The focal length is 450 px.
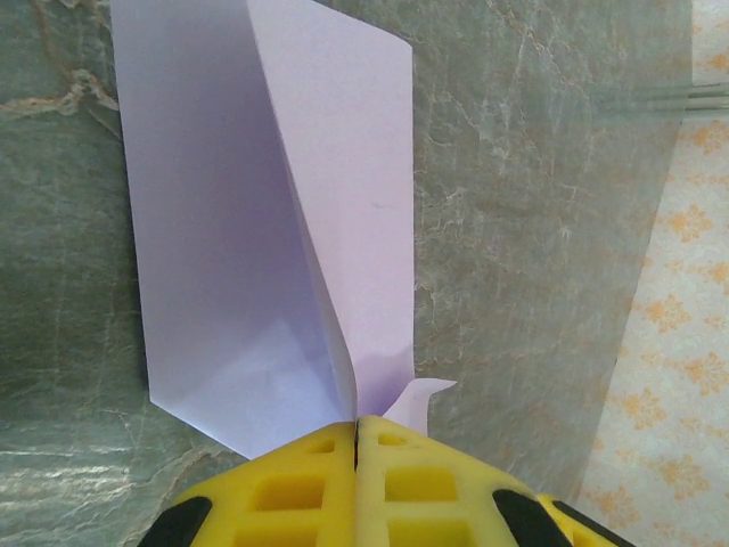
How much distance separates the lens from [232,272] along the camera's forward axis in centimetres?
11.6

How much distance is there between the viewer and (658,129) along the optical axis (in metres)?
0.517

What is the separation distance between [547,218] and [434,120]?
0.492 feet

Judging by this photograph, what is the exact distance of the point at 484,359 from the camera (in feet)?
0.847

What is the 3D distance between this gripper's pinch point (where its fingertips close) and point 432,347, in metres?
0.120

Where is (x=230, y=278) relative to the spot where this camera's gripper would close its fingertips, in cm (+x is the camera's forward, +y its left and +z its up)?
(2.3, 3.4, 3.4)

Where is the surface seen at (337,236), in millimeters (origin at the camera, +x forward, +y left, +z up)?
(146, 7, 12)

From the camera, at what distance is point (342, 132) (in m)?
0.138

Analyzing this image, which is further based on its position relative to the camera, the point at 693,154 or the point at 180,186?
the point at 693,154

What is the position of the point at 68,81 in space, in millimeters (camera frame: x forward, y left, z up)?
(85, 56, 37)

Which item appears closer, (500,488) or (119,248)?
(500,488)

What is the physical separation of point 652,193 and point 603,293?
0.646 feet

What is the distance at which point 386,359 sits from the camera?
18.0 cm

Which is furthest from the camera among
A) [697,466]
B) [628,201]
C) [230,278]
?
[697,466]

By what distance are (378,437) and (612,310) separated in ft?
1.686

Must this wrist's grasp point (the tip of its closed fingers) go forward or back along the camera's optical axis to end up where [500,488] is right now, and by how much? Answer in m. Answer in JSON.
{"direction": "back", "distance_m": 0.031}

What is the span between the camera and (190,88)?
0.326 ft

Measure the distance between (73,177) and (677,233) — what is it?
79.5 cm

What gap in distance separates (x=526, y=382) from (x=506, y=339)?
6.8cm

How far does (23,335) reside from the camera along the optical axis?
0.087 m

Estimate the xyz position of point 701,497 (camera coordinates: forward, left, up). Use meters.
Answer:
(0.568, -0.437, -0.285)

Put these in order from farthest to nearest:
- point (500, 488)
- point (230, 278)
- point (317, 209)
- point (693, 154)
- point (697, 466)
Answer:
point (693, 154), point (697, 466), point (317, 209), point (230, 278), point (500, 488)

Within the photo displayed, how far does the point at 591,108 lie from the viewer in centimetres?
32.0

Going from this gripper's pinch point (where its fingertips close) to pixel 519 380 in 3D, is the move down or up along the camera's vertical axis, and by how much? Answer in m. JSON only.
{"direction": "down", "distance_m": 0.039}

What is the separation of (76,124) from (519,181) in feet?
0.718

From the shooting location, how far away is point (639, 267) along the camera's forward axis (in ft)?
1.948

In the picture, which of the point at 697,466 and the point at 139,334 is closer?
the point at 139,334
